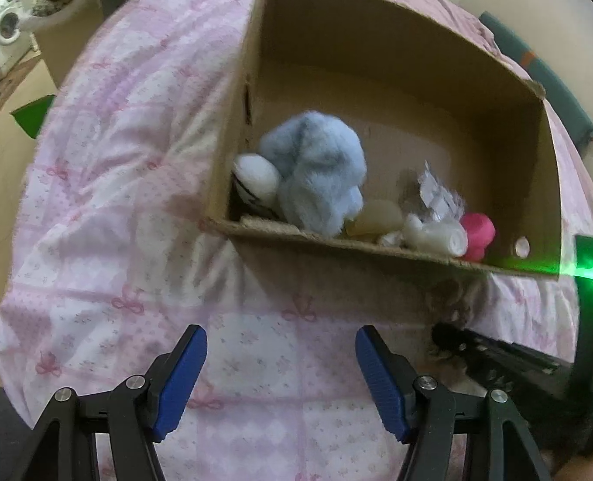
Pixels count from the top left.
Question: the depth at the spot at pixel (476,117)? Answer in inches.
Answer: Around 9.5 inches

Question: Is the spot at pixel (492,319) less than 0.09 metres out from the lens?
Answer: No

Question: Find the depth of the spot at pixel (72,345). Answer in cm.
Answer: Around 13.2 centimetres

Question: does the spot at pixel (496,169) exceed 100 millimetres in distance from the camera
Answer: Yes

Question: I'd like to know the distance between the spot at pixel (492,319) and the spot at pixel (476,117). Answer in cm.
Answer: Around 22.5 centimetres

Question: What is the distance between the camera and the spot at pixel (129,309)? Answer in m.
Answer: Around 0.157 metres

